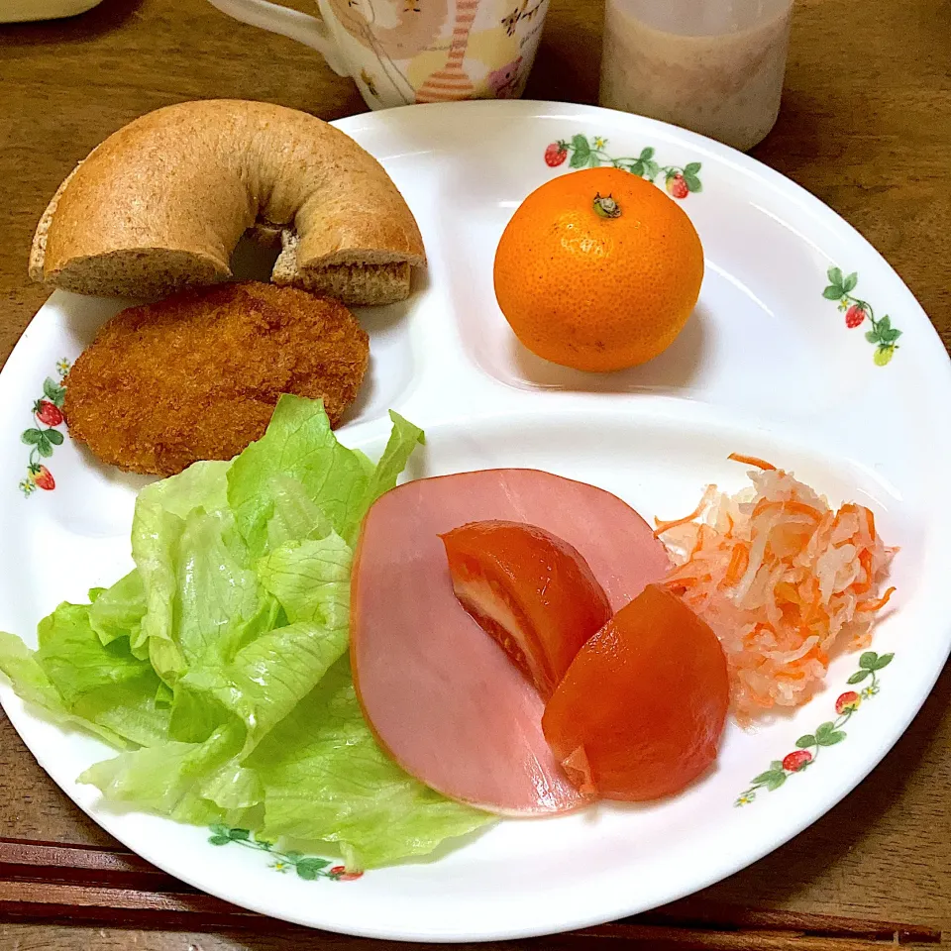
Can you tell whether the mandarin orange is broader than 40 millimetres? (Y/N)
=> Y
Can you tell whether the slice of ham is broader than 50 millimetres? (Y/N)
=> Y
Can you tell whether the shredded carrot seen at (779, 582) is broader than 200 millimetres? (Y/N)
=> N
